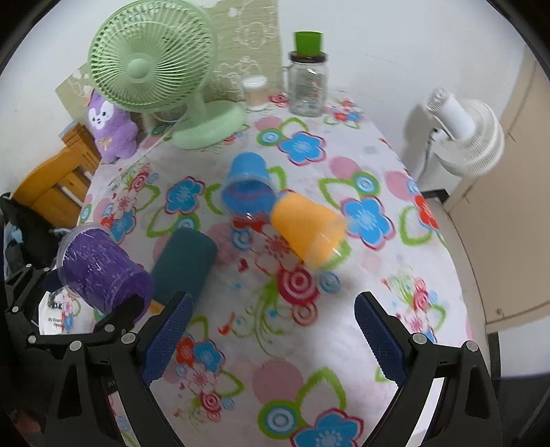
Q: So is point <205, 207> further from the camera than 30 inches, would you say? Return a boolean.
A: False
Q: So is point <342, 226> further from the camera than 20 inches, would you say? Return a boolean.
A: False
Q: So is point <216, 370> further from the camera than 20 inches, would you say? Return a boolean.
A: False
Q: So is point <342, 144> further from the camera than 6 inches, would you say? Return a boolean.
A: True
